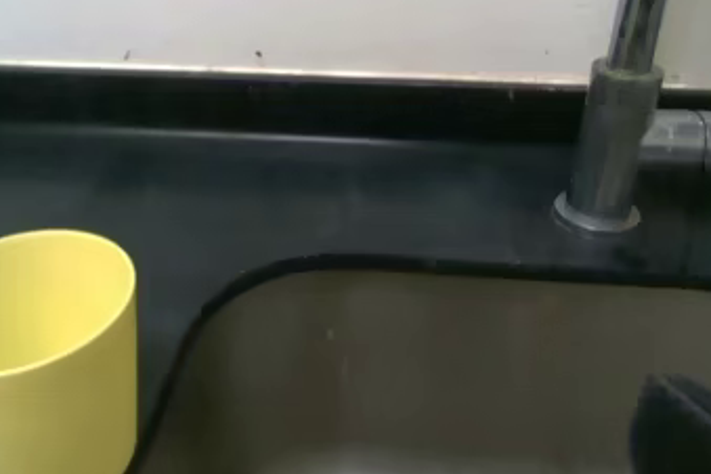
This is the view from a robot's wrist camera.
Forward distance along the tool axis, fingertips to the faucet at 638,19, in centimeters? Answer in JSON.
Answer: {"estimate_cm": 28.1}
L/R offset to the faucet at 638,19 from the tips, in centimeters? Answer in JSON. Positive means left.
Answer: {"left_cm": -17.2}
